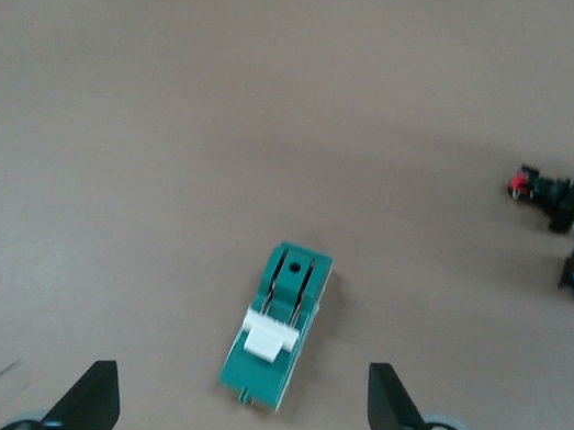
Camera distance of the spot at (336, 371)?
Looks like 31.7 cm.
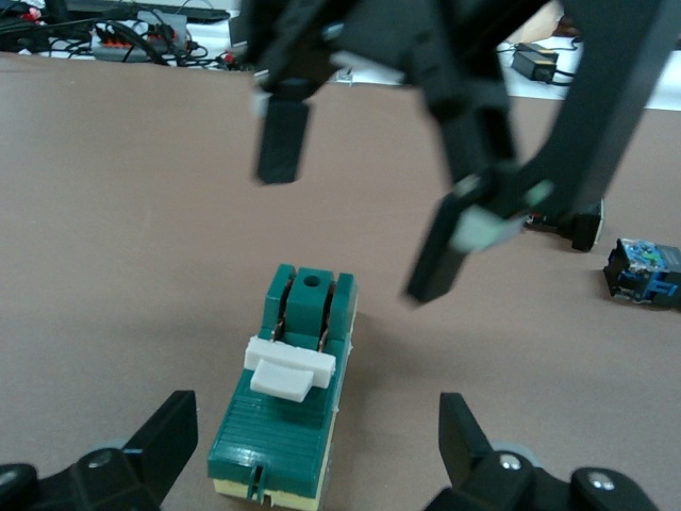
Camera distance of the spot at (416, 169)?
Looks like 43.0 cm.
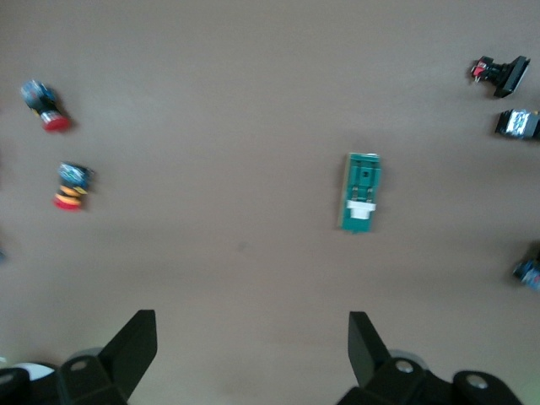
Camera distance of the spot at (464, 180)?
Looks like 51.5 cm.
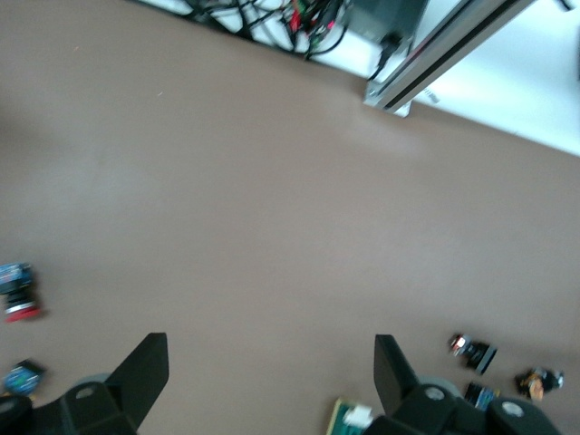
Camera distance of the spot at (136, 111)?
Looks like 53.6 cm.
